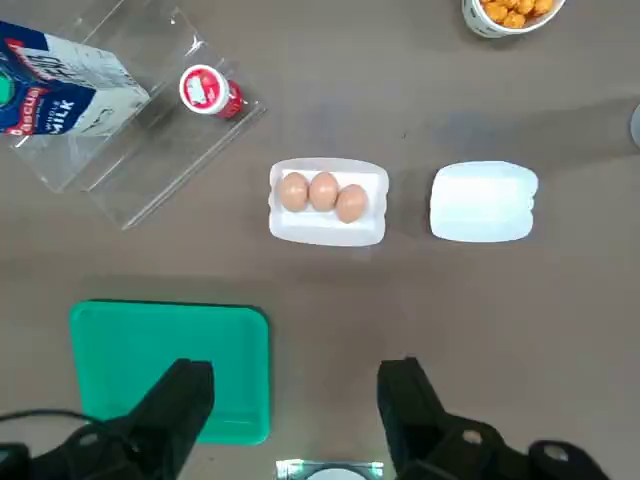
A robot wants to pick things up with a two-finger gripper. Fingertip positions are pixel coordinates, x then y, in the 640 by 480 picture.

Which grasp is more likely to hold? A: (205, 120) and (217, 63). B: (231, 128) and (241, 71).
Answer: A

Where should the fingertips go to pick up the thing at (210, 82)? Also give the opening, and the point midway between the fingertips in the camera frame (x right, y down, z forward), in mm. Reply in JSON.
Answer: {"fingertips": [[202, 122], [219, 62]], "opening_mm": 75, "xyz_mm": [-140, -189, 481]}

